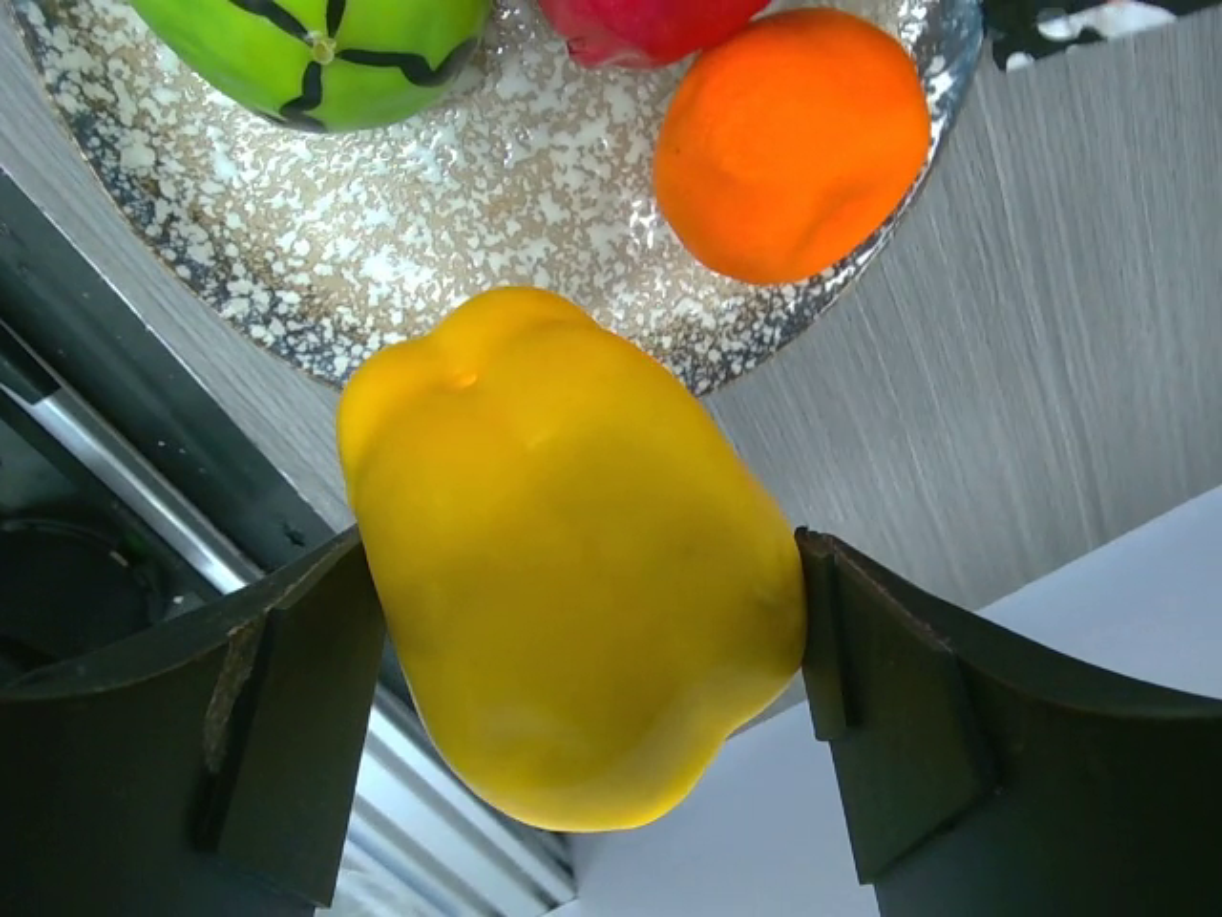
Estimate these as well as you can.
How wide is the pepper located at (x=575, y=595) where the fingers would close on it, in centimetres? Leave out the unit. 6.3
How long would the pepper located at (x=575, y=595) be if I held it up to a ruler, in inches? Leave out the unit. 3.5
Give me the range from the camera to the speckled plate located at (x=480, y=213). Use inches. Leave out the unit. 9.4
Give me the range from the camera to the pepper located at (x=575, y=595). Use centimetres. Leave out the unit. 10.8
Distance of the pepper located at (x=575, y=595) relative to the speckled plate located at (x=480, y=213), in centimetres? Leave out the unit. 16.9
